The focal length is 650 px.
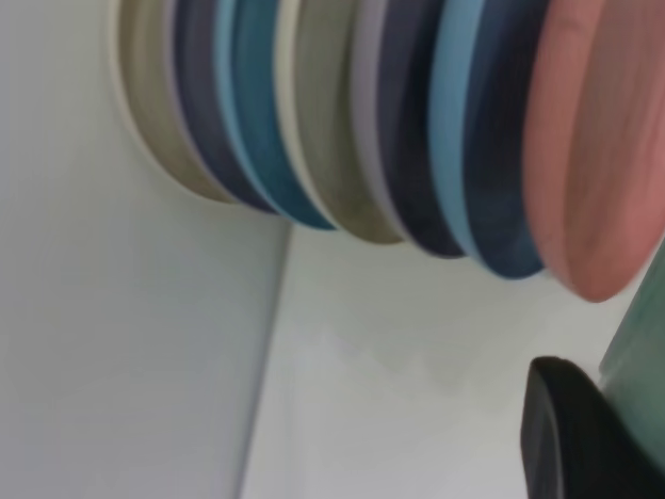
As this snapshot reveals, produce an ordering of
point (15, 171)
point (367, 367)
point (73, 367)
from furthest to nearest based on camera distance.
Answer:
1. point (367, 367)
2. point (73, 367)
3. point (15, 171)

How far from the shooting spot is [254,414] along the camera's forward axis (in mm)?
542

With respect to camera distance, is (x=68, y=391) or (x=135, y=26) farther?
(x=68, y=391)

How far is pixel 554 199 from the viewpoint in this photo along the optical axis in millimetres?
213

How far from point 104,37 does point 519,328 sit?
0.966 ft

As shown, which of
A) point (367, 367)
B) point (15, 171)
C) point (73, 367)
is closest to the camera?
point (15, 171)

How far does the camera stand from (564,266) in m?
0.236

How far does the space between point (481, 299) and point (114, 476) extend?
0.275m

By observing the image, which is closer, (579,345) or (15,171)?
(15,171)

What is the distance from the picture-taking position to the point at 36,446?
1.286 ft

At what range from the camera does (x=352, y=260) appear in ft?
1.588

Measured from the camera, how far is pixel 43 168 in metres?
0.338

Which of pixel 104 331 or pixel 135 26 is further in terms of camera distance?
pixel 104 331

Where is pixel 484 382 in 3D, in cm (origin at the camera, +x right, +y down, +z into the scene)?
(10.0, 8.8, 42.9)

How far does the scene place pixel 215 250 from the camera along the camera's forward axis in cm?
45.4

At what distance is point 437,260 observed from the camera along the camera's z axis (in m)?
0.446

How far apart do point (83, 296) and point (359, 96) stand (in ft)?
0.739

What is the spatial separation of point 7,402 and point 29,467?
52mm

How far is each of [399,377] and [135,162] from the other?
0.758 ft

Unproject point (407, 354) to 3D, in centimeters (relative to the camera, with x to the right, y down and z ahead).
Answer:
(5.3, 7.5, 46.1)

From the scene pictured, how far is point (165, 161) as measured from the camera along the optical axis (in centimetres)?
37.0

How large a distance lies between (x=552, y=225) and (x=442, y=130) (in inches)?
1.94

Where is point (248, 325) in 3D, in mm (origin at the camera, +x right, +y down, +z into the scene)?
(-65, 60, 509)
